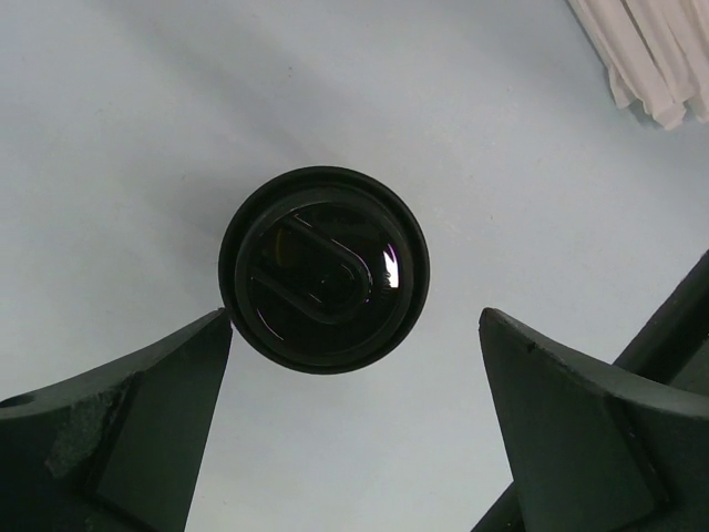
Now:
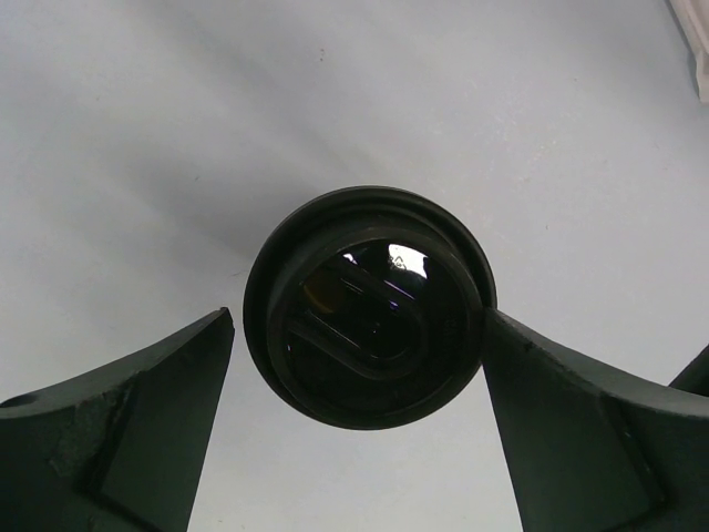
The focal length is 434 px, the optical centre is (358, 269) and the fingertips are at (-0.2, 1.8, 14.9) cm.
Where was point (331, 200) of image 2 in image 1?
[291, 175]
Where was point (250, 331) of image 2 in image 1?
[223, 283]
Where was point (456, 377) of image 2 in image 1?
[393, 320]
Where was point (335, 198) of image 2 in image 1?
[294, 174]
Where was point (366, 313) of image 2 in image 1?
[317, 266]
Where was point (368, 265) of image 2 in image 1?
[319, 226]
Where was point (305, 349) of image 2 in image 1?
[266, 294]
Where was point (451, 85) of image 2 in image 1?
[401, 95]
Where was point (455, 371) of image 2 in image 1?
[392, 316]
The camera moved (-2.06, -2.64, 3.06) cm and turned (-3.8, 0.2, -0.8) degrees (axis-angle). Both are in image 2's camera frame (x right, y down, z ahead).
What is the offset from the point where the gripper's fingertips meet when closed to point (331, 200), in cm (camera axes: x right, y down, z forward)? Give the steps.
Match in image 1: (291, 175)
Lens distortion: small
Without the rotation = (291, 175) rotated by (3.8, -0.2, 0.8) degrees = (290, 143)
Shift in y = 143 − 200 = -57 px
Pixels from centre = 143 − 269 = -126 px
Depth = (focal length × move down − pixels from centre × move ahead) / shift = (434 × (-2.64) − (-126) × 3.06) / (-57) = (-1145.76 − (-385.56)) / (-57) = -760.2 / (-57) = 13.3 cm
Right of the camera = (x − centre x) × depth / focal length = (331 − 358) × 13.3 / 434 = -0.8 cm
Down from the camera = (y − centre y) × depth / focal length = (200 − 269) × 13.3 / 434 = -2.1 cm
From the fingertips = (right, down, depth) − fingertips = (-0.8, -2.1, 13.3) − (-0.2, 1.8, 14.9) = (-0.6, -3.9, -1.6) cm
If I closed now, would that point be between the fingertips? no
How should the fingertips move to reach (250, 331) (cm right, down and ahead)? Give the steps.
Match in image 1: (223, 283)
Lens distortion: small
Without the rotation = (223, 283) rotated by (3.8, -0.2, 0.8) degrees = (221, 252)
Shift in y = 252 − 331 = -79 px
Pixels from centre = 252 − 269 = -17 px
Depth = (focal length × move down − pixels from centre × move ahead) / shift = (434 × (-2.64) − (-17) × 3.06) / (-79) = (-1145.76 − (-52.02)) / (-79) = -1093.74 / (-79) = 13.8 cm
Right of the camera = (x − centre x) × depth / focal length = (250 − 358) × 13.8 / 434 = -3.4 cm
Down from the camera = (y − centre y) × depth / focal length = (331 − 269) × 13.8 / 434 = 2.0 cm
From the fingertips = (right, down, depth) − fingertips = (-3.4, 2.0, 13.8) − (-0.2, 1.8, 14.9) = (-3.2, 0.2, -1.1) cm
If I closed now, would that point be between the fingertips? maybe
